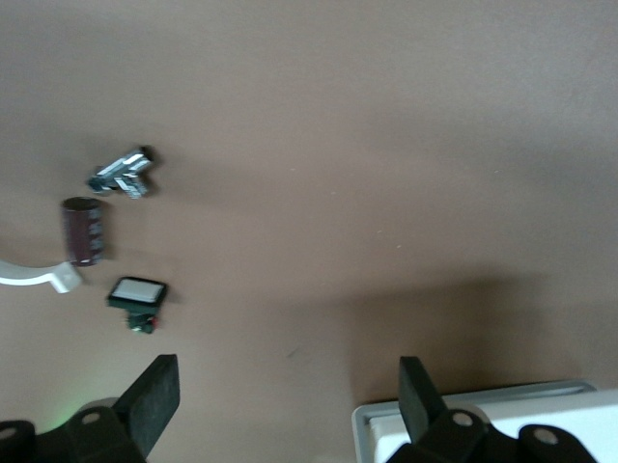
Distance from the claw tips to the white curved clip at (63, 277) is estimated at 317 mm.
